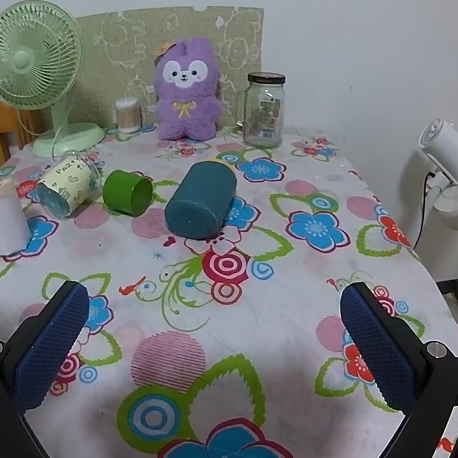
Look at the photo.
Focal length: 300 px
**The arm sets a ruler down so it separates the green cup from the green fan. Which side of the ruler is the green fan on in the image, right or left?
A) left
B) right**
A) left

**Along the camera's left-right direction, which way would the green cup have to move to get closer to the green fan: right or left?
A) left
B) right**
A) left

